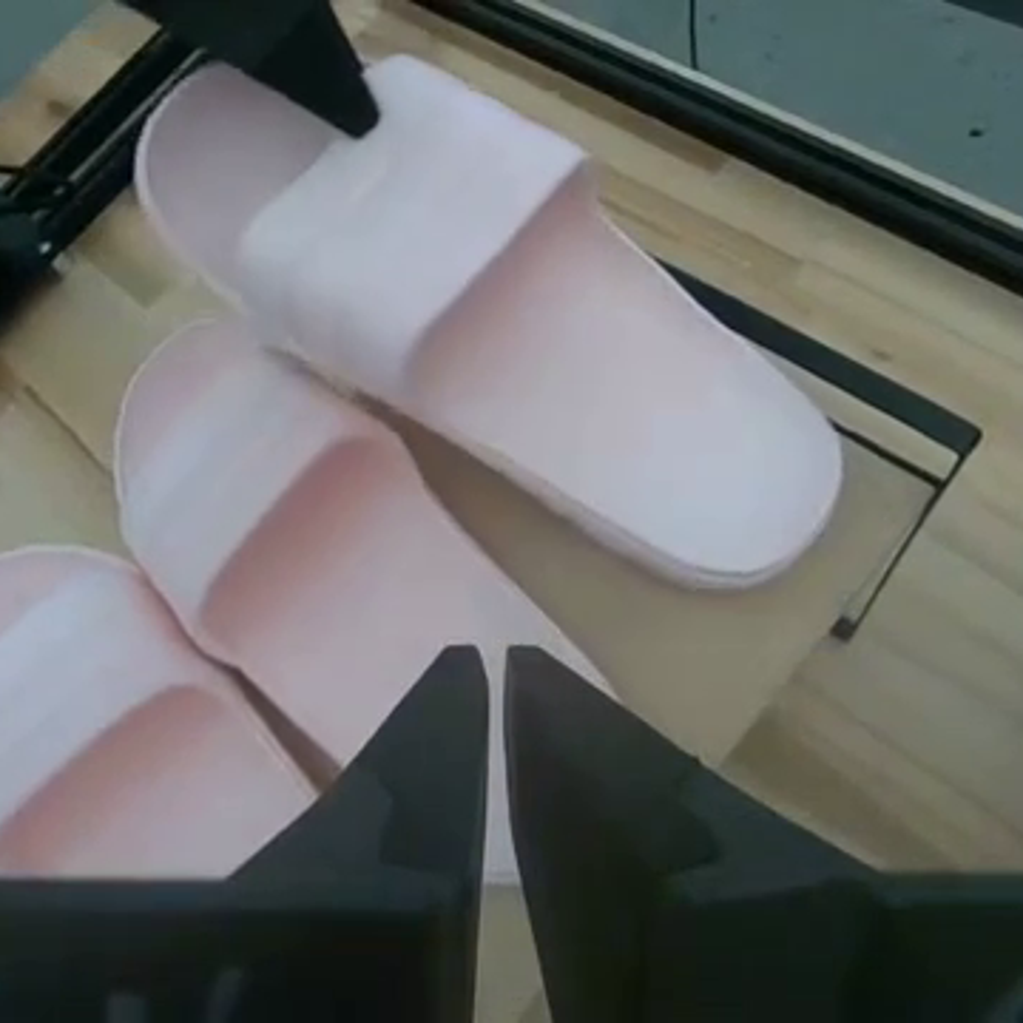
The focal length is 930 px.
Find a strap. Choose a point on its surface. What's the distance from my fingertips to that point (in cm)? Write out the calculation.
Where the fingertips would meet: pixel (513, 674), depth ≈ 10.9 cm
Strap: pixel (370, 245), depth ≈ 27.8 cm
Forward = object depth - fingertip depth = 27.8 - 10.9 = 16.9 cm
Right of the fingertips ≈ -2.6 cm
Down from the fingertips ≈ -9.9 cm
Straight-line distance = √(forward² + right² + down²) = √(16.9² + (-2.6)² + (-9.9)²) = 19.8 cm
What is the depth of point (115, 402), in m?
0.607
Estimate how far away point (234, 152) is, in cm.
29.0
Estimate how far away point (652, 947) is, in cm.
6.2
